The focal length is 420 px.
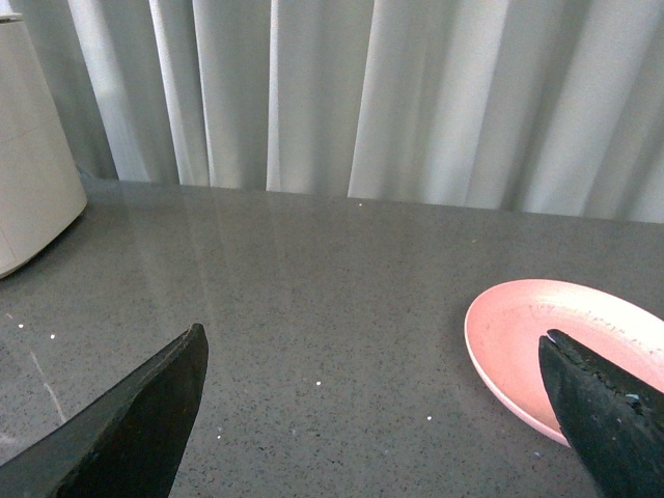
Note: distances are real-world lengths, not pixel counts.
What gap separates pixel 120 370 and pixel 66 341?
0.279 ft

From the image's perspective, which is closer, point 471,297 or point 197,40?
point 471,297

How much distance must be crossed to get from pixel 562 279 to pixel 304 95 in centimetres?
45.8

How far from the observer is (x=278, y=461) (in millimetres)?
324

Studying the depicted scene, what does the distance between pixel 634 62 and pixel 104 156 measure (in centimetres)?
90.7

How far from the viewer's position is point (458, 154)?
673mm

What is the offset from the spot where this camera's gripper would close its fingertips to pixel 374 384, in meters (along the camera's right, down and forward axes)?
(0.031, 0.100, 0.287)

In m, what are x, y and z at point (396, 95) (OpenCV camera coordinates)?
(0.102, -0.247, 0.641)

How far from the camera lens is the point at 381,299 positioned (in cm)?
50.0

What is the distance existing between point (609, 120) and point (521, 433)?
50.7cm

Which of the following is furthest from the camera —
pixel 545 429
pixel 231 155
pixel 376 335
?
pixel 231 155

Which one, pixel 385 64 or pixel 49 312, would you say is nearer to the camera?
pixel 49 312

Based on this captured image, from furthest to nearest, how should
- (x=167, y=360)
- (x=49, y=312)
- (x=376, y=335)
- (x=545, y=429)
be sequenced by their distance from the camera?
1. (x=49, y=312)
2. (x=376, y=335)
3. (x=545, y=429)
4. (x=167, y=360)

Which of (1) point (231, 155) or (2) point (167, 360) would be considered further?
(1) point (231, 155)

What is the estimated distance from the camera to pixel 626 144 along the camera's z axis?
0.643 meters

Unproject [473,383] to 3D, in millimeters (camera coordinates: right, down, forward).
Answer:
(135, 122, 391)

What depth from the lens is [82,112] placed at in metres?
0.772

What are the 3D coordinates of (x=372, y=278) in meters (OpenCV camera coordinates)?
(0.054, 0.030, 0.536)

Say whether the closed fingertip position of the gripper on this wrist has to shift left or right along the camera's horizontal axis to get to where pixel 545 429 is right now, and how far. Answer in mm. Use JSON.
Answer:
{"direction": "right", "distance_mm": 160}

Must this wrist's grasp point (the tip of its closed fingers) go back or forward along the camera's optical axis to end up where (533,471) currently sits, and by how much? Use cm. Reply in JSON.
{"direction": "forward", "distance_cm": 21.7}

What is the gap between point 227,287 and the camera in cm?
51.8

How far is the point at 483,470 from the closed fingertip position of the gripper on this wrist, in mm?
284

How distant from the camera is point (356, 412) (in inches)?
14.29

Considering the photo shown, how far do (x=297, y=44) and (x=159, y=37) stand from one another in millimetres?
212

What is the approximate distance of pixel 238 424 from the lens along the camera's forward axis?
1.152ft

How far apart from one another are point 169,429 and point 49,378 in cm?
40.3

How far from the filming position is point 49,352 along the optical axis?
424mm
